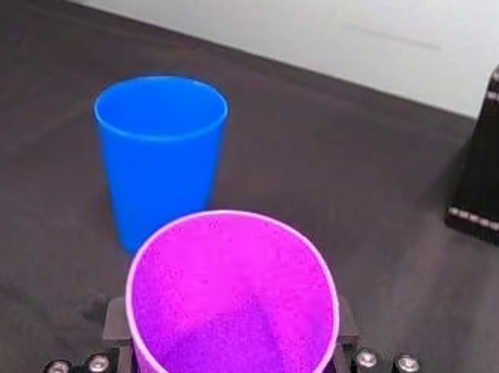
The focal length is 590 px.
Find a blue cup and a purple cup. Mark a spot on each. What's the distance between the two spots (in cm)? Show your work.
Blue cup: pixel (162, 123), depth ≈ 31.8 cm
Purple cup: pixel (232, 302), depth ≈ 18.7 cm
Offset in the image plane ≈ 6.6 cm
Depth offset = 31.8 − 18.7 = 13.1 cm
Total distance = √(offset in the image plane² + depth offset²) = √(6.6² + 13.1²) = 14.7 cm
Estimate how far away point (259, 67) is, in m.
0.519
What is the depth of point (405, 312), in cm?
27.8
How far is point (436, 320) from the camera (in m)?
0.275
